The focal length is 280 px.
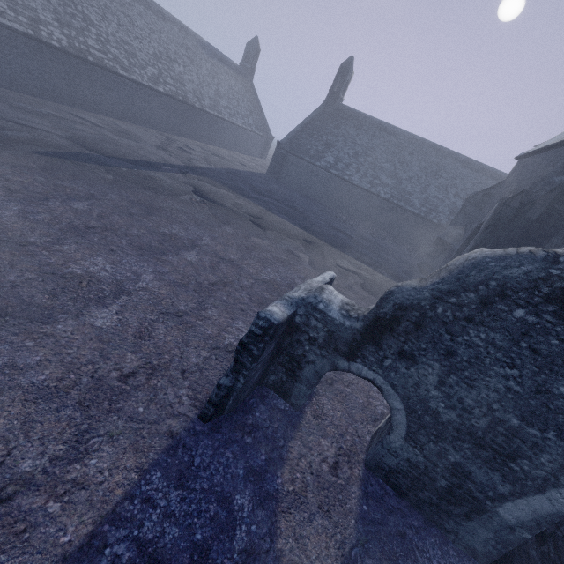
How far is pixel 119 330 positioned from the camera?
473 cm

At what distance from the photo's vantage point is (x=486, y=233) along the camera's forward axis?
393 inches

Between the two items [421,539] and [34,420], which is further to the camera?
[421,539]

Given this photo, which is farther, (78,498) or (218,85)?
(218,85)

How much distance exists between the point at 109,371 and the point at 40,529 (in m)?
1.81

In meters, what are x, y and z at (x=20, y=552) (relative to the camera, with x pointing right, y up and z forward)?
(-2.20, -2.27, 2.37)

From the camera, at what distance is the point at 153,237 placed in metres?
7.91

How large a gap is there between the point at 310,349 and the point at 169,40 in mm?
33159

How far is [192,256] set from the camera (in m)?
7.91

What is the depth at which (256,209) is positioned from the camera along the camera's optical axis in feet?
49.6

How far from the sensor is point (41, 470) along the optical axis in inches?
112

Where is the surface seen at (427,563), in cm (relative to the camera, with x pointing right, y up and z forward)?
(186, -359, 359)

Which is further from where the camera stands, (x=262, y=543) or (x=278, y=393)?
(x=278, y=393)

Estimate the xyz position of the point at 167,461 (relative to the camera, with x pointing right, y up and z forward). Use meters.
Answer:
(-1.37, -2.15, 3.38)

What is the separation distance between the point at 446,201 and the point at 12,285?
28.3 metres

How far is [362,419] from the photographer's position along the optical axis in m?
5.25

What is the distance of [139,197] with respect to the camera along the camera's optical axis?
32.6ft

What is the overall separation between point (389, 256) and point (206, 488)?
58.5 feet

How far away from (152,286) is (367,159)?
2605 centimetres

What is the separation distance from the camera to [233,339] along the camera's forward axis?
18.6 ft

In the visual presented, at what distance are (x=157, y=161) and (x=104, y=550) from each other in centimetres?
1624

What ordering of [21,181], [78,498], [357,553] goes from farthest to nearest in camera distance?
1. [21,181]
2. [357,553]
3. [78,498]

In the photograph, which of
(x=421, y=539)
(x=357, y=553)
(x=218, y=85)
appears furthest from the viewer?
(x=218, y=85)
